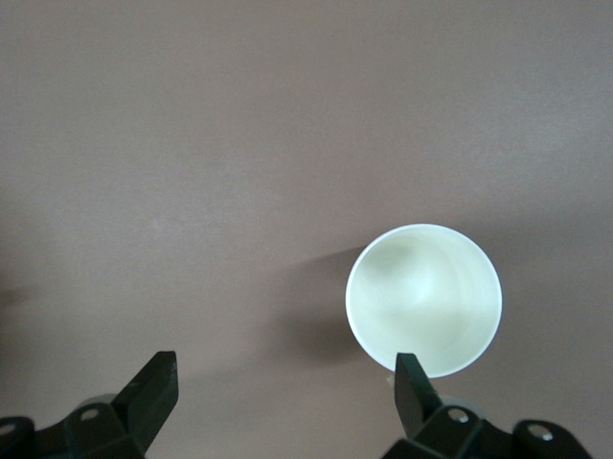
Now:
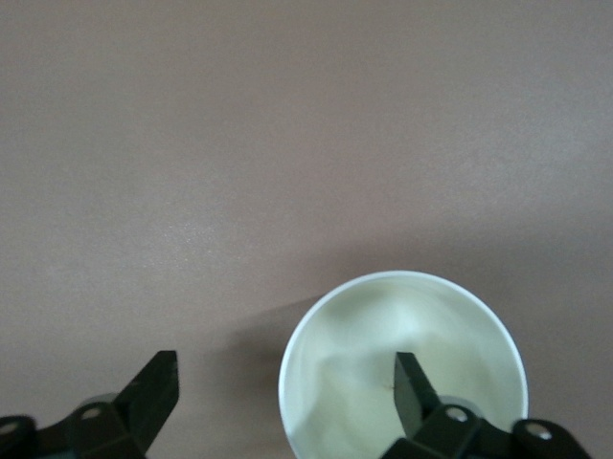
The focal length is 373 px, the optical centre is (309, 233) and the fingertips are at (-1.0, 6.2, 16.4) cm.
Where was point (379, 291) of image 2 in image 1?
[405, 247]
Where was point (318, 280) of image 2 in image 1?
[358, 236]
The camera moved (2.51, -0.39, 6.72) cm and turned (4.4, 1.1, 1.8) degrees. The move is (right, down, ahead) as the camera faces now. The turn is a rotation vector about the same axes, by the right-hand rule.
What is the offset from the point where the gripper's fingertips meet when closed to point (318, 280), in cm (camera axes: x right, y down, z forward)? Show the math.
Same point in image 1: (358, 236)
Lens distortion: small
With the camera's turn undone = (358, 236) rotated by (-4.4, -1.1, -1.8) degrees = (351, 263)
Disparity in x = 351 - 318 = 33 px
Pixels from centre = 351 - 309 = 42 px
Depth = (focal length * move right - pixels from centre * move ahead) / disparity = (373 * 2.51 - 42 * 6.72) / 33 = (936.23 - 282.24) / 33 = 653.99 / 33 = 19.8 cm
Right of the camera = (x - centre x) * depth / focal length = (318 - 309) * 19.8 / 373 = 0.5 cm
Down from the camera = (y - centre y) * depth / focal length = (280 - 233) * 19.8 / 373 = 2.5 cm
From the fingertips = (right, down, depth) - fingertips = (0.5, 2.5, 19.8) - (-1.0, 6.2, 16.4) = (1.5, -3.7, 3.4) cm
Between the fingers? no
